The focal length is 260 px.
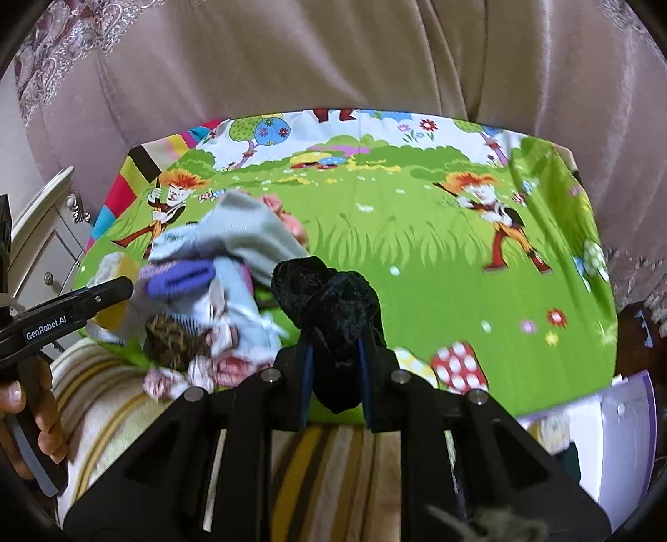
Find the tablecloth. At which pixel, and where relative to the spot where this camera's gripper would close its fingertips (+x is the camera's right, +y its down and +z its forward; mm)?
(417,271), offset (90, -23, 153)

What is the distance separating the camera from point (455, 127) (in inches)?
20.47

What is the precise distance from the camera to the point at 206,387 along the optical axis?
18.3 centimetres

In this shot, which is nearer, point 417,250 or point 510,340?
point 510,340

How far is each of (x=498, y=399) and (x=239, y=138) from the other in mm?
751

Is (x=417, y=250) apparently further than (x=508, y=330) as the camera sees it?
Yes

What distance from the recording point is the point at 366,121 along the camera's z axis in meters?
0.557

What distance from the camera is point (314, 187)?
0.427m

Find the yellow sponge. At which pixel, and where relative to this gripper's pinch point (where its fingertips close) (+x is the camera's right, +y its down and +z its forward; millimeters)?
(128, 267), offset (-181, -29, 38)

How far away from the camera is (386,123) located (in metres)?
0.550

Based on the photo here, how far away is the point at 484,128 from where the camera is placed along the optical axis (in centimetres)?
50.9

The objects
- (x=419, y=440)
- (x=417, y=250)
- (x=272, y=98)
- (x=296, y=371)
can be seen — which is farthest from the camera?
(x=272, y=98)

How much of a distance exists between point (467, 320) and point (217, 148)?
68.1cm

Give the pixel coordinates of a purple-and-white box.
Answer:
[625, 437]

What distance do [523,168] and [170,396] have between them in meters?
0.626

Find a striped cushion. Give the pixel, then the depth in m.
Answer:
(316,458), 0.132 m

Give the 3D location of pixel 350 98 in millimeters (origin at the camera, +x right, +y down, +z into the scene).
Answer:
(33, -386, 530)

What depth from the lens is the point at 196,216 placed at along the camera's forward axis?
406 millimetres

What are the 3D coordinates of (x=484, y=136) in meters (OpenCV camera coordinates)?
(0.364, -0.304, 0.504)

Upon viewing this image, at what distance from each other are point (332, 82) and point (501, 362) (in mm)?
612

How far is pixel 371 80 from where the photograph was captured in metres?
0.480
